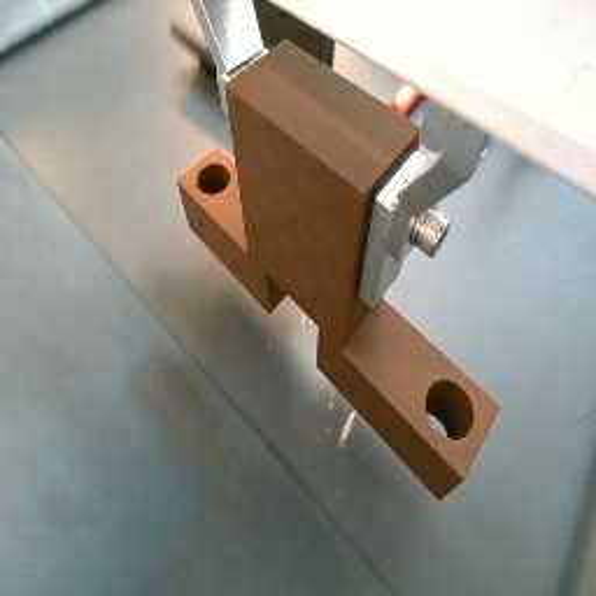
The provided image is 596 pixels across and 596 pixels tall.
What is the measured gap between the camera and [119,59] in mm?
361

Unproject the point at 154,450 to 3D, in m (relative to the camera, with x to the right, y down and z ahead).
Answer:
(-0.060, 0.050, 0.159)

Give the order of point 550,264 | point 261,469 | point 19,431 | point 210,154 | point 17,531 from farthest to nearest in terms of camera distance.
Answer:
point 550,264, point 210,154, point 261,469, point 19,431, point 17,531

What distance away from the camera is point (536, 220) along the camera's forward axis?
27.6 cm

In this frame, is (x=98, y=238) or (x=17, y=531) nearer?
(x=17, y=531)

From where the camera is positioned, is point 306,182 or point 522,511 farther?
point 522,511

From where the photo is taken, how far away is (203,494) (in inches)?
6.17

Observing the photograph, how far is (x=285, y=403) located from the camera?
0.217 m

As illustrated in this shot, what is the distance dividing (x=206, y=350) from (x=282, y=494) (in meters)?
0.086

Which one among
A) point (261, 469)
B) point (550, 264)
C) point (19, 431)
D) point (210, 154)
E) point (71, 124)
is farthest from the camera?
point (71, 124)

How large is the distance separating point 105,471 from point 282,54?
0.449 ft

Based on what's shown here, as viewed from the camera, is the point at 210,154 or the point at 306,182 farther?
the point at 210,154

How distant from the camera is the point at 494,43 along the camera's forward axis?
0.061 m

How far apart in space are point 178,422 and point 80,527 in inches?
2.39

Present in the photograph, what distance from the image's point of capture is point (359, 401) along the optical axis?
0.555 feet

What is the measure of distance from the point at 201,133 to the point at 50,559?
0.265m

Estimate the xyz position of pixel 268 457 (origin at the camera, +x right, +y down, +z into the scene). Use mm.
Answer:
(-12, 64, 193)

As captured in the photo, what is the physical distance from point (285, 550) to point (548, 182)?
29.3 centimetres

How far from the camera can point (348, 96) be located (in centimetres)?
12.3

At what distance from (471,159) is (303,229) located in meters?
0.060

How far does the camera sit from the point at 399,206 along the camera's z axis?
105mm

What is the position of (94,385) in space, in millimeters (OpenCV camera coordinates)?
(-91, 30, 167)

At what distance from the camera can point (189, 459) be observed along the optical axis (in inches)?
6.53
